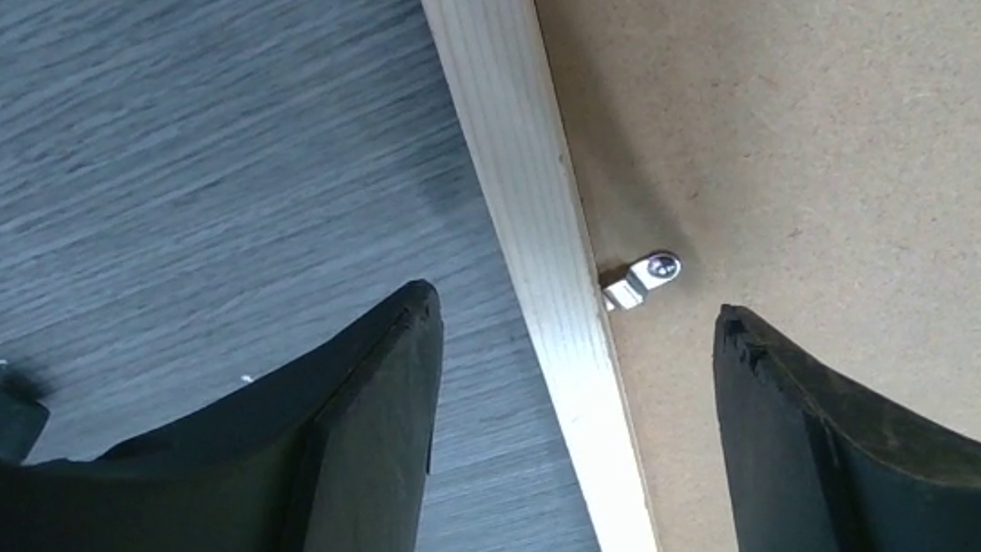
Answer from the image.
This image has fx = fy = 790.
* **end effector tip to the metal clip at [650, 272] distance:** 2 centimetres.
